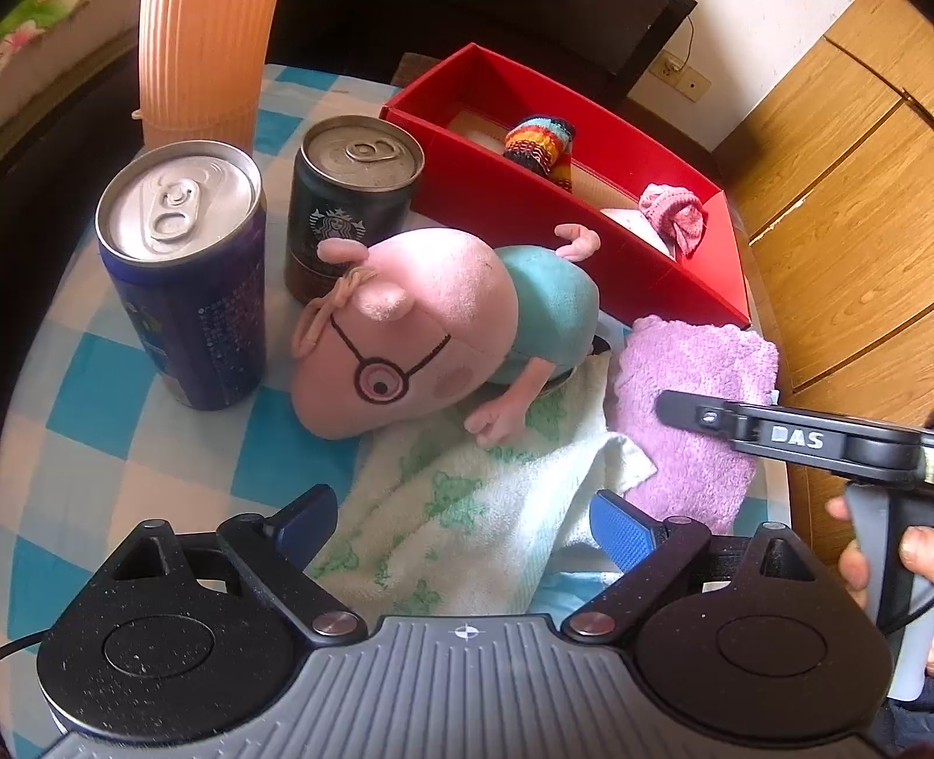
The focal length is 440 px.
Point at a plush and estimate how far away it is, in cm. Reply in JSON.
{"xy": [432, 314], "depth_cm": 14.9}
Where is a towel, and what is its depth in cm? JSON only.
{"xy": [445, 525], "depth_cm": 18.9}
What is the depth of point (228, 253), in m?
0.103
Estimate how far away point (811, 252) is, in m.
0.648
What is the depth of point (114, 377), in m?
0.166
